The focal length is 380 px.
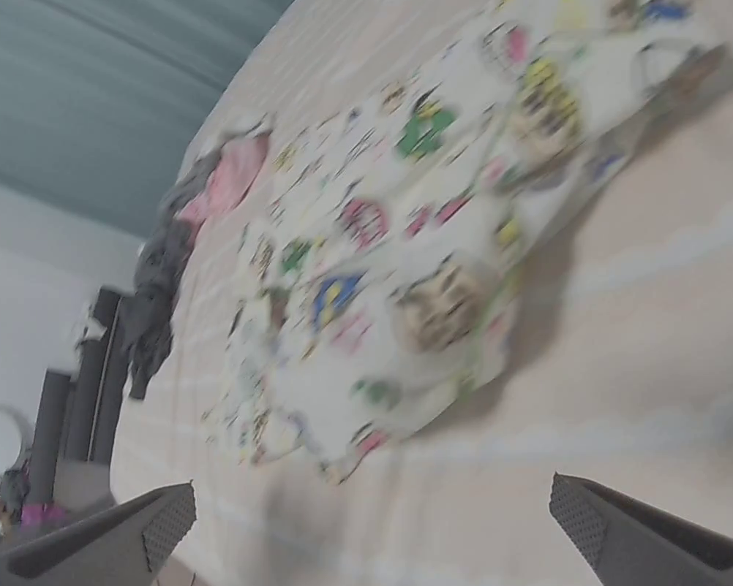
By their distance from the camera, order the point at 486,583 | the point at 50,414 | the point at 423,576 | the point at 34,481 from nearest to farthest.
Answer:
the point at 486,583 → the point at 423,576 → the point at 34,481 → the point at 50,414

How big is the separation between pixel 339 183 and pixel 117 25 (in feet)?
5.28

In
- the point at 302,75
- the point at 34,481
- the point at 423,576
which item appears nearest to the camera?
the point at 423,576

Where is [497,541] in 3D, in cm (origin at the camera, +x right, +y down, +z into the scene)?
(6.7, 12.7, 16.6)

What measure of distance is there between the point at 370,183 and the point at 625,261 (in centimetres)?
23.1

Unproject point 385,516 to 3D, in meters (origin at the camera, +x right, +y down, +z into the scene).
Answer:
(0.013, 0.145, 0.222)

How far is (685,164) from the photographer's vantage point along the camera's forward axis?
0.476ft

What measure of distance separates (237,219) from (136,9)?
1315mm

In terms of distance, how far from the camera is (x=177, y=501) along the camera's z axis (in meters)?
0.08

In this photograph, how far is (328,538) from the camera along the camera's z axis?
0.25 meters

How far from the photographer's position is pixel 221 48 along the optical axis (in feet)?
4.46

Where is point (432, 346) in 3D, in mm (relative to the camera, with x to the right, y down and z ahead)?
(32, 26, 178)

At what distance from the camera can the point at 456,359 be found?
7.25 inches

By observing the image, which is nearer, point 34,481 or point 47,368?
point 34,481

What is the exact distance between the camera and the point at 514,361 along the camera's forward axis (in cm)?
19.0

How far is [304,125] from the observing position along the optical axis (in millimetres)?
531

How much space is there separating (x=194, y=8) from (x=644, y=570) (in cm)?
177.3

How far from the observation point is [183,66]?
1413mm

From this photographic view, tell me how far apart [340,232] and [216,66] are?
1.56 meters

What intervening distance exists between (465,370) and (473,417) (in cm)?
3.4

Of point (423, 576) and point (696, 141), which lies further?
point (423, 576)

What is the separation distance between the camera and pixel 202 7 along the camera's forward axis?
1.19 meters

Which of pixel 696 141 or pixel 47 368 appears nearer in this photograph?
pixel 696 141
